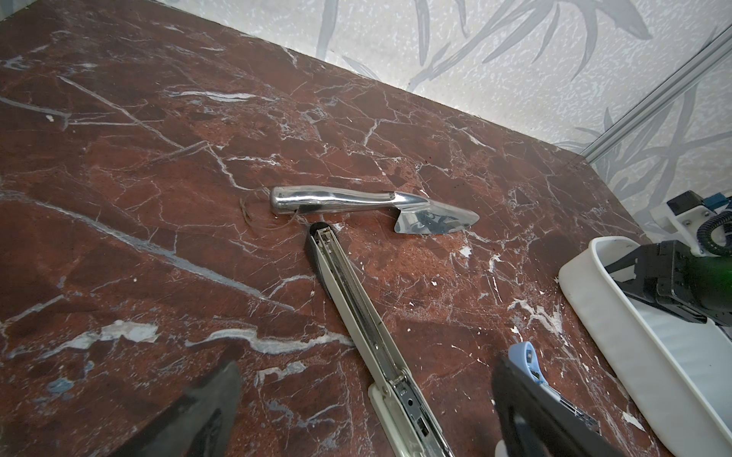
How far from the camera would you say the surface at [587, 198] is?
approximately 58.0 cm
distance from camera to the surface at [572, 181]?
approximately 60.5 cm
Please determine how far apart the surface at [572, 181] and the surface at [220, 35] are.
approximately 76.9 cm
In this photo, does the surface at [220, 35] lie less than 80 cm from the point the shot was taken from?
yes
